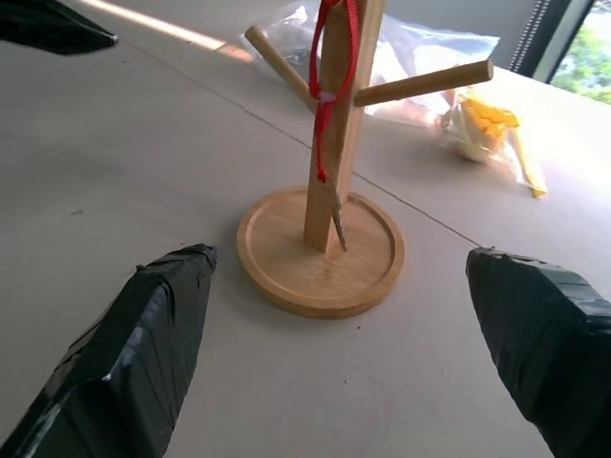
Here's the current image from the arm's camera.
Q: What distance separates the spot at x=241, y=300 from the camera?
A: About 24.8 centimeters
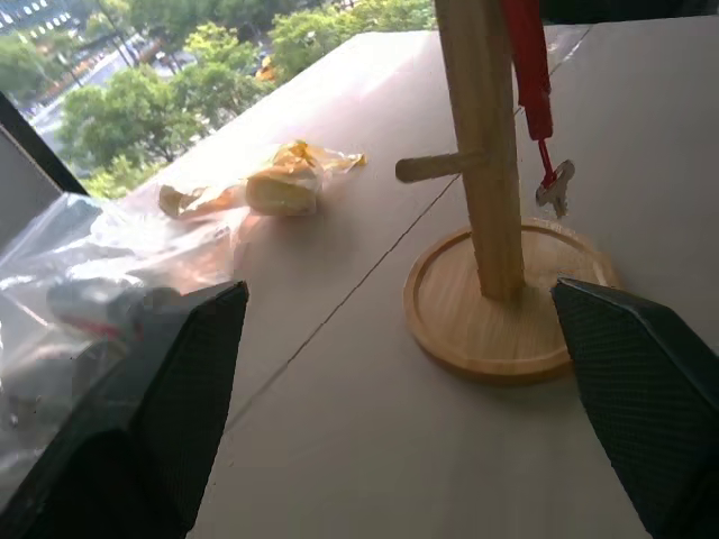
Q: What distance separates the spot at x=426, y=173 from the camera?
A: About 19.0 centimeters
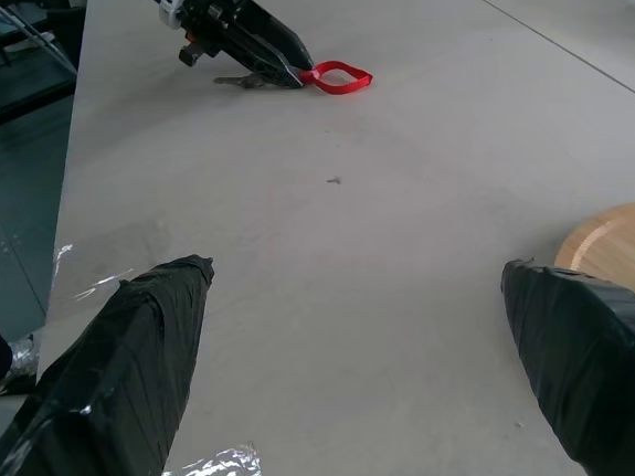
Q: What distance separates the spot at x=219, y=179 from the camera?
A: About 30.1 centimeters
